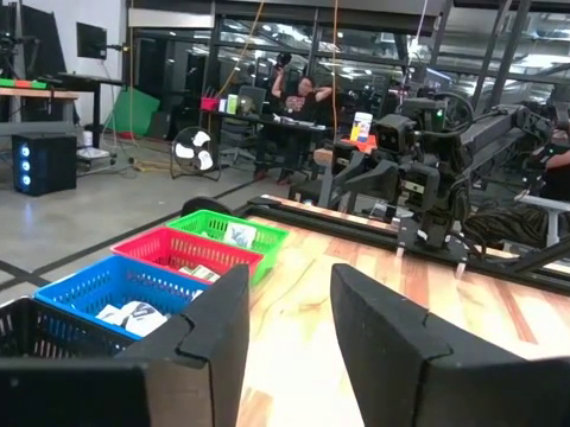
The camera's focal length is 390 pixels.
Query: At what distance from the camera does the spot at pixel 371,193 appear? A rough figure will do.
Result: approx. 58 centimetres
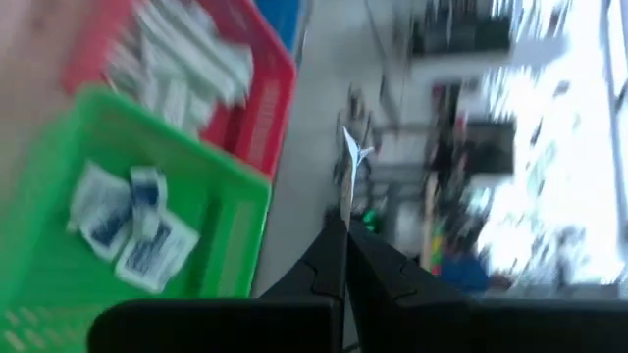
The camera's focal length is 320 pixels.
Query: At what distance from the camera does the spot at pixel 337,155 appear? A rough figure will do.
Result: approx. 290 centimetres
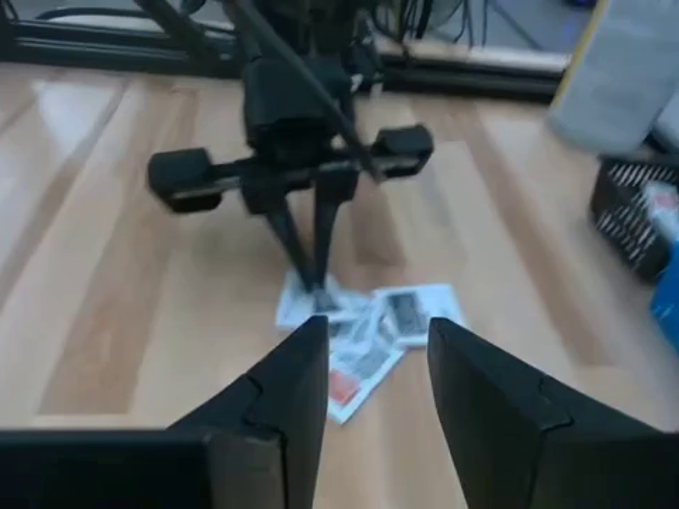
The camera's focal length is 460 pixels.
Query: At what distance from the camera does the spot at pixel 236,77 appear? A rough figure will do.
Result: approx. 53 centimetres
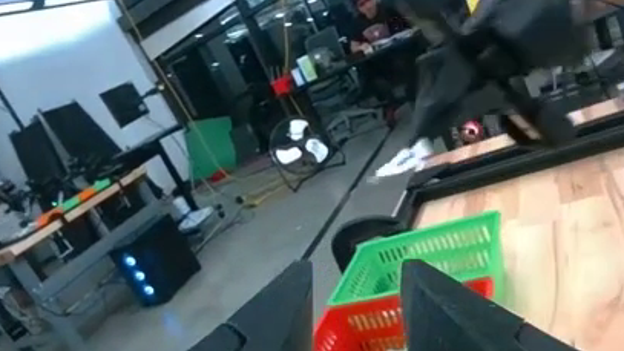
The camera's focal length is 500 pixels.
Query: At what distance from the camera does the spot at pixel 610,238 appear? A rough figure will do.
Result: approx. 44 centimetres
